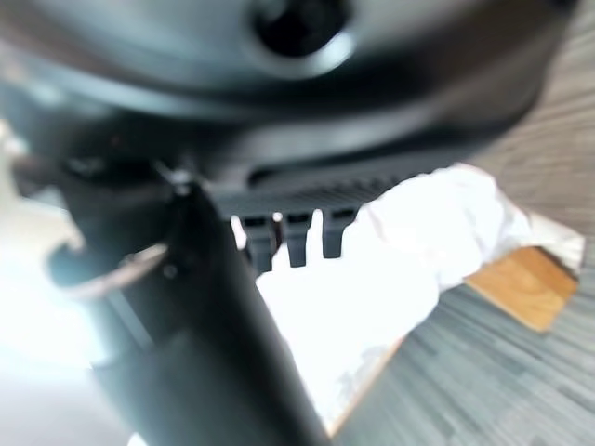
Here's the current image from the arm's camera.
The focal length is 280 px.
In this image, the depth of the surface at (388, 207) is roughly 53cm.
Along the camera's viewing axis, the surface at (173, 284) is 6cm out.
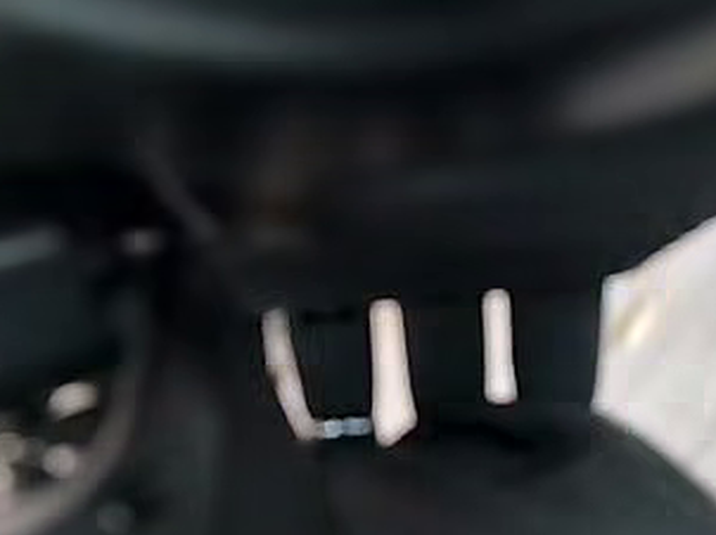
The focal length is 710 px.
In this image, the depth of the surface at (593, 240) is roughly 8cm.
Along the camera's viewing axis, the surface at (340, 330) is 11cm out.
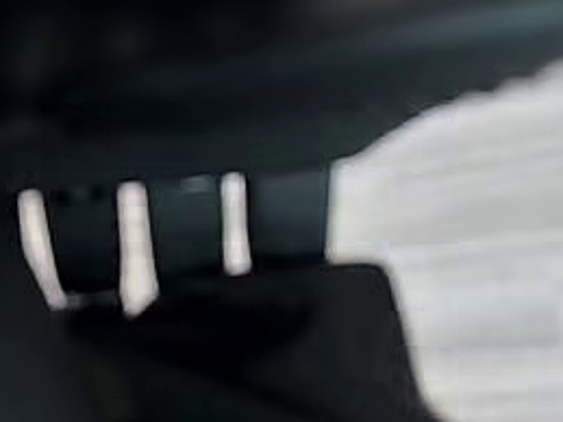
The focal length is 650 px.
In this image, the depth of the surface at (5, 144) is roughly 7cm.
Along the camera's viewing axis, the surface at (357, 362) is 10cm out.
